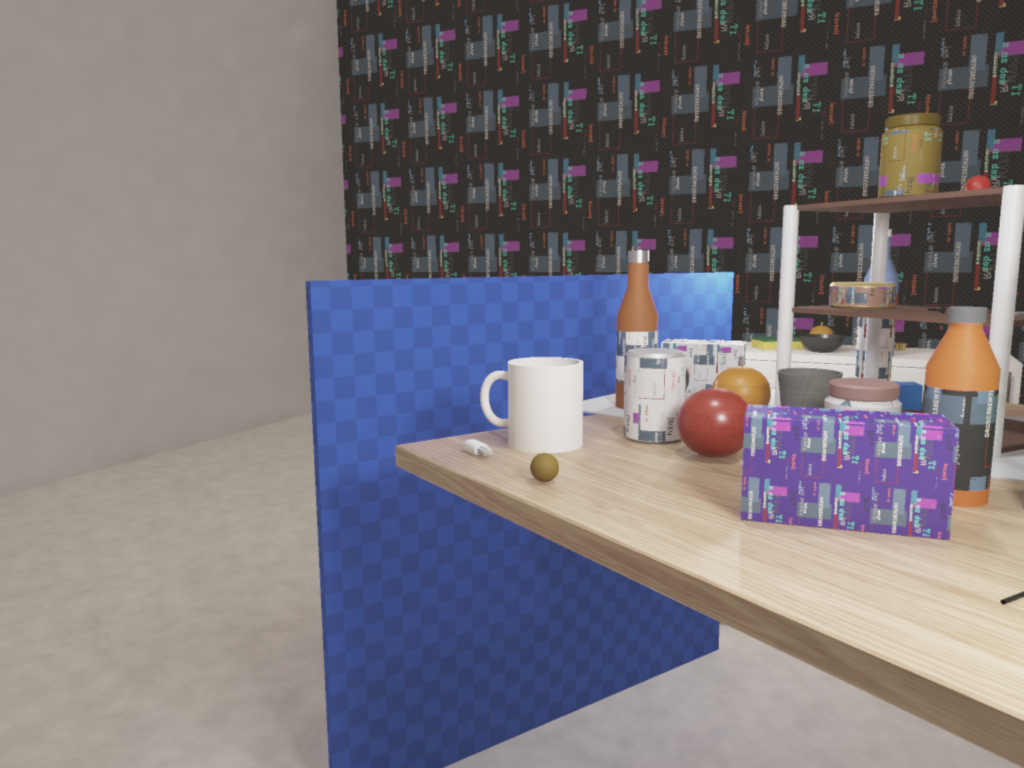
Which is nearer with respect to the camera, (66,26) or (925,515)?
(925,515)

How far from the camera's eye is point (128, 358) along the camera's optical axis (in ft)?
11.05

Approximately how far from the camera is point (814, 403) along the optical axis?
90.2 cm

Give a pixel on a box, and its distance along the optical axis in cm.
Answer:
[849,470], 61.8 cm

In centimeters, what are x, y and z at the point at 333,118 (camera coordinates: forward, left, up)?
(449.7, 104.9, 156.0)

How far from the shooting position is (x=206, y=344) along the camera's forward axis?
147.78 inches

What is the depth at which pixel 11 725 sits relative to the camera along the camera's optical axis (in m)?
1.46

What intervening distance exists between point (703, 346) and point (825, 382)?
0.37m

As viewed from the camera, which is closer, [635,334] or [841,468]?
[841,468]

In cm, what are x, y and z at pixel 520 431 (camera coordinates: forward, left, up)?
(89.4, -1.0, -5.5)

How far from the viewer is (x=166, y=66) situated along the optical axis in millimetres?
3449

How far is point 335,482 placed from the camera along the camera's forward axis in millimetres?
1150

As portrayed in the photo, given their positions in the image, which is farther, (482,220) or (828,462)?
(482,220)

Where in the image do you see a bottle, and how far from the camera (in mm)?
(966,399), 670 mm

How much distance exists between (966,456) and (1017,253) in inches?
10.79

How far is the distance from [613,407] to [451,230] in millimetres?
3361

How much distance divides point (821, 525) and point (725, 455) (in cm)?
21.8

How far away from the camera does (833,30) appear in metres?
3.37

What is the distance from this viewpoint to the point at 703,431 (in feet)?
2.72
